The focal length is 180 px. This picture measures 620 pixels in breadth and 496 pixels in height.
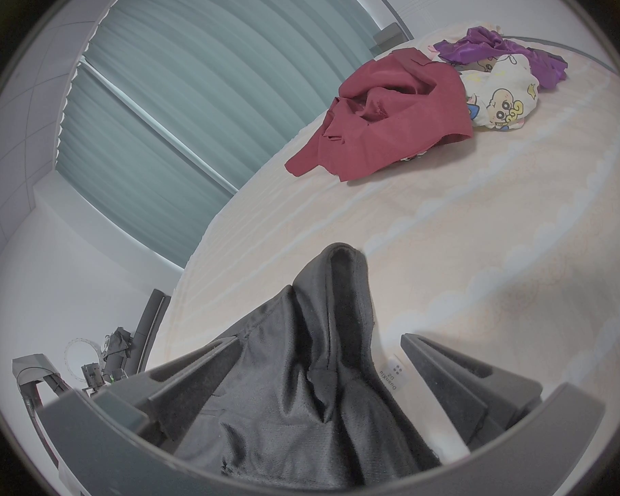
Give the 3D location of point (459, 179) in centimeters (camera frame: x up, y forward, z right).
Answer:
(6.2, 12.2, 13.3)

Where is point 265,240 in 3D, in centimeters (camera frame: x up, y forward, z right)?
(1.4, 32.1, -8.1)

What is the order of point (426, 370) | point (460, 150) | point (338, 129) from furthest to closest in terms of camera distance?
point (338, 129) > point (460, 150) > point (426, 370)

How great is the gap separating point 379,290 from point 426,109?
6.24 inches

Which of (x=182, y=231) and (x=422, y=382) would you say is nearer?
(x=422, y=382)

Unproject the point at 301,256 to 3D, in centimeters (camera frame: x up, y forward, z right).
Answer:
(-1.0, 22.0, -1.1)

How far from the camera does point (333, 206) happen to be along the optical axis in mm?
231

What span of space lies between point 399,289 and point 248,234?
1.225 ft

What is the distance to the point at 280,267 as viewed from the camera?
0.238m

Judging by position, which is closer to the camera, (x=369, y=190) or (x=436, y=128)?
(x=436, y=128)

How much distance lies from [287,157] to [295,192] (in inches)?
16.06

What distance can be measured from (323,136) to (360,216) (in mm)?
164

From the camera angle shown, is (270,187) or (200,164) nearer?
(270,187)

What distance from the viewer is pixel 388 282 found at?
126mm

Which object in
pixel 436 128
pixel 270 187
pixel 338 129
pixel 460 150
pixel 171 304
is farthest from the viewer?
pixel 171 304

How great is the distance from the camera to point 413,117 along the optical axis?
0.118m

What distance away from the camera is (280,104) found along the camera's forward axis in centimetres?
111.7

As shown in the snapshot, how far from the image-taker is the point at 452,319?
8.3 cm

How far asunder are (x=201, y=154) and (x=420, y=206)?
176.7 centimetres

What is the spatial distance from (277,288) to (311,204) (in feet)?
0.465

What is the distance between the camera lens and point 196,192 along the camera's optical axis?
154.5 cm

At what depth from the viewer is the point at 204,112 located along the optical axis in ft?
3.540

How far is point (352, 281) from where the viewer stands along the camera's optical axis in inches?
5.46
